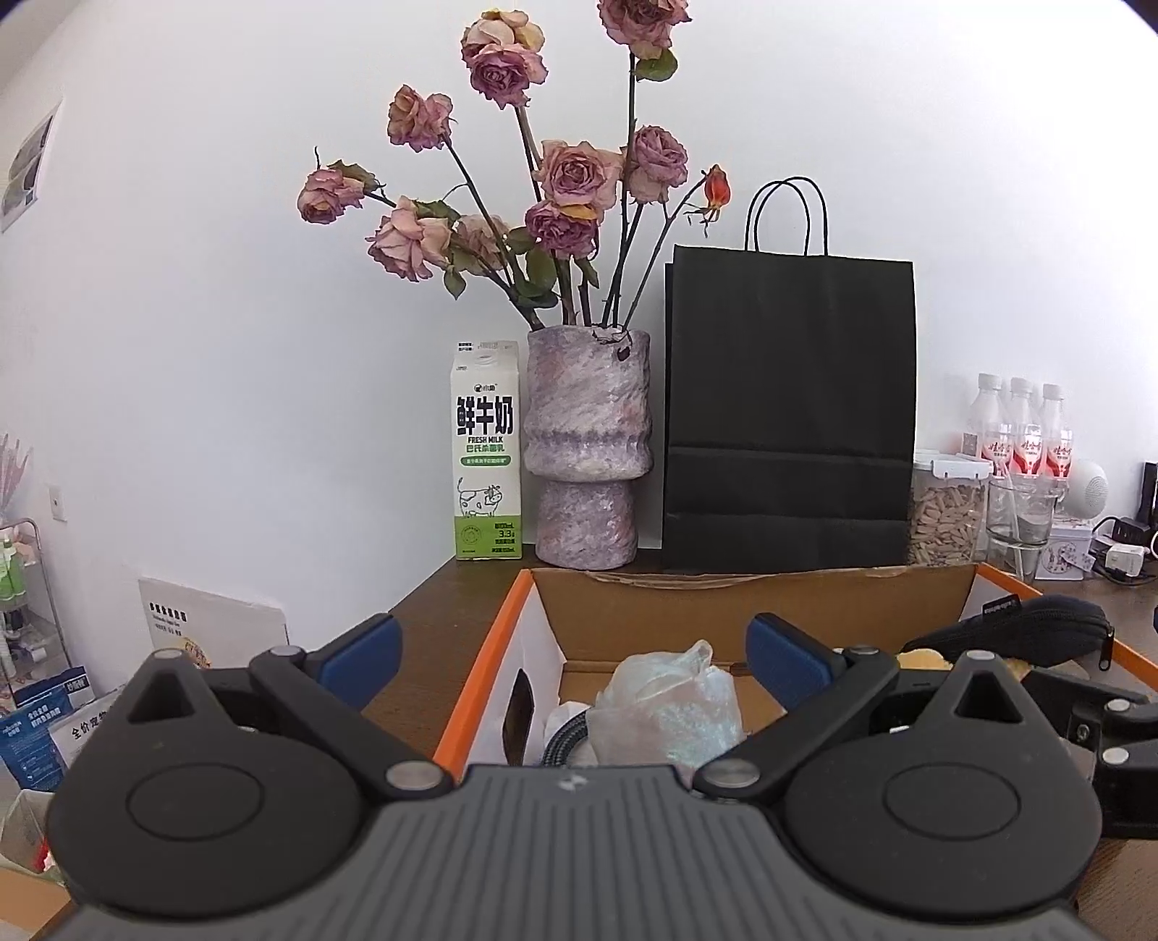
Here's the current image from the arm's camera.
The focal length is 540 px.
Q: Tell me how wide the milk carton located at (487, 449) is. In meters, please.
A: about 0.071 meters
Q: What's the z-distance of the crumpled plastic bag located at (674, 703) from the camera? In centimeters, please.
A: about 18.0 centimeters
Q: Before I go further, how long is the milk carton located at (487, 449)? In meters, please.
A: about 0.233 meters
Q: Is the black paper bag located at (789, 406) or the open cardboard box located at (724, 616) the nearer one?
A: the open cardboard box
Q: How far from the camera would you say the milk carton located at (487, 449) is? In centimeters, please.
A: about 55.6 centimeters
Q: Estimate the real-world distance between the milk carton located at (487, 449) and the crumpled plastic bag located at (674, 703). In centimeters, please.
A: about 41.3 centimeters
